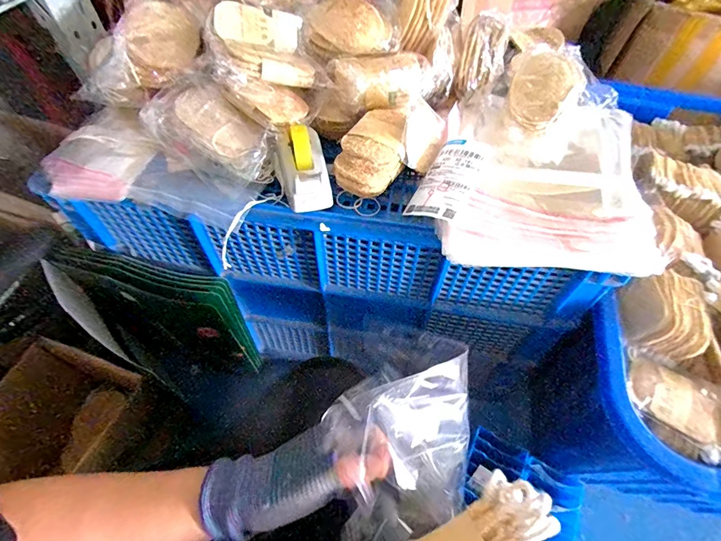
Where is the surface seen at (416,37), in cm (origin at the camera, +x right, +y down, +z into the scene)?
(8.0, -33.3, 54.2)

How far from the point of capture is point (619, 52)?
1098mm

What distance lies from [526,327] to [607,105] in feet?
1.135

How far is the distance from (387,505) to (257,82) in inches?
17.90

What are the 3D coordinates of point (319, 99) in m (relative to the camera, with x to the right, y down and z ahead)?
(-0.053, -0.222, 0.491)

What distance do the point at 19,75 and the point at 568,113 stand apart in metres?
0.940

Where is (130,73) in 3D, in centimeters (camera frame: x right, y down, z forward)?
(-28.6, -24.6, 47.1)

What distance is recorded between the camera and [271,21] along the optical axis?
51.6 centimetres

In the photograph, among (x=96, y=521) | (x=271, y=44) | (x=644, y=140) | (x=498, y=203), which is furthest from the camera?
(x=644, y=140)

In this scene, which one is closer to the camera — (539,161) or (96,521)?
(96,521)

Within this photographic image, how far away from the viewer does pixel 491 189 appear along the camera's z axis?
1.496 feet

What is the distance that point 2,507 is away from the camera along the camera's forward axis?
0.282 metres

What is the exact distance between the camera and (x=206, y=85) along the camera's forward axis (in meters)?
0.470

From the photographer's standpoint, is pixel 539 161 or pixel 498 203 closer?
pixel 498 203

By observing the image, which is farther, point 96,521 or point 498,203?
point 498,203

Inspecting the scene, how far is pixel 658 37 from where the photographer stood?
40.16 inches

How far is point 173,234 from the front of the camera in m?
0.538

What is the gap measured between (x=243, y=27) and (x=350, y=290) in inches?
15.06

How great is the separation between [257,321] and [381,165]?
41.5 cm

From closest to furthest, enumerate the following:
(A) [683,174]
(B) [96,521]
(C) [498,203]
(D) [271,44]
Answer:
(B) [96,521] < (C) [498,203] < (D) [271,44] < (A) [683,174]

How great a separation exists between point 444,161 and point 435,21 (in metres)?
0.212

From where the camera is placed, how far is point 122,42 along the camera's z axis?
0.458 meters

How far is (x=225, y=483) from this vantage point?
11.19 inches
